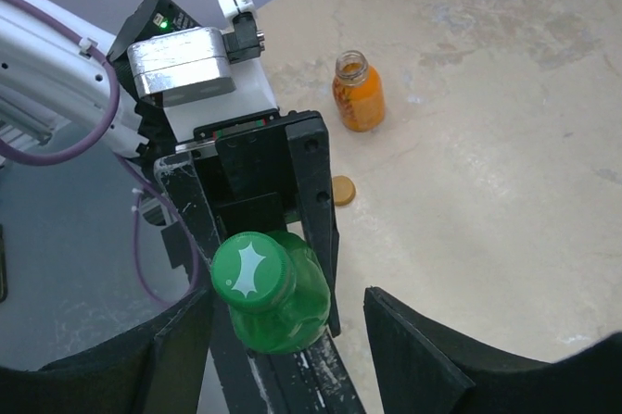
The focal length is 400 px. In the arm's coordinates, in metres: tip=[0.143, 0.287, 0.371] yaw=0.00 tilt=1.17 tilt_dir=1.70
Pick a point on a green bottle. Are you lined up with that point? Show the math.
Green bottle: at (266, 274)
Going straight down, the gripper lands at: (291, 297)
Gap right in the image: about -0.008 m
Gap up in the image: about 0.008 m
Image right, in the arm's axes = (cos(yaw), sin(yaw)) = (cos(0.00), sin(0.00)) = (1.000, 0.000)
Image up, in the arm's axes = (-sin(yaw), cos(yaw)) = (0.000, 1.000)
Move = gap right * image right + gap up * image up = -0.008 * (1.000, 0.000) + 0.008 * (0.000, 1.000) = (-0.008, 0.008) m
Target = tip + move = (0.143, 0.287) + (-0.008, 0.008) = (0.135, 0.295) m
Distance to move = sqrt((-0.008)^2 + 0.008^2) = 0.011 m
Lined up (within 0.02 m)? 0.011 < 0.02, so yes
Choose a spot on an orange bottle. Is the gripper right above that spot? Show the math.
Orange bottle: at (357, 80)
Going straight down, the gripper lands at: (291, 297)
Gap right in the image: about 0.010 m
Gap up in the image: about 0.297 m
Image right, in the arm's axes = (cos(yaw), sin(yaw)) = (cos(0.00), sin(0.00)) = (1.000, 0.000)
Image up, in the arm's axes = (-sin(yaw), cos(yaw)) = (0.000, 1.000)
Move = gap right * image right + gap up * image up = 0.010 * (1.000, 0.000) + 0.297 * (0.000, 1.000) = (0.010, 0.297) m
Target = tip + move = (0.143, 0.287) + (0.010, 0.297) = (0.153, 0.584) m
Distance to move = sqrt(0.010^2 + 0.297^2) = 0.297 m
Lined up (within 0.02 m)? 0.297 >= 0.02, so no
